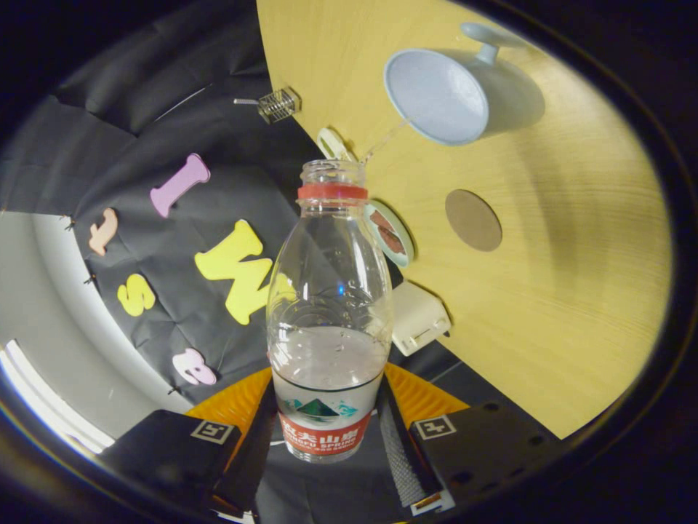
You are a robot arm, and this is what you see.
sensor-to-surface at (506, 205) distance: 21.6 cm
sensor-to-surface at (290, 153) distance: 73.9 cm
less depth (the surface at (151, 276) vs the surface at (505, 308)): The surface at (505, 308)
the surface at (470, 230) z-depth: 31.0 cm
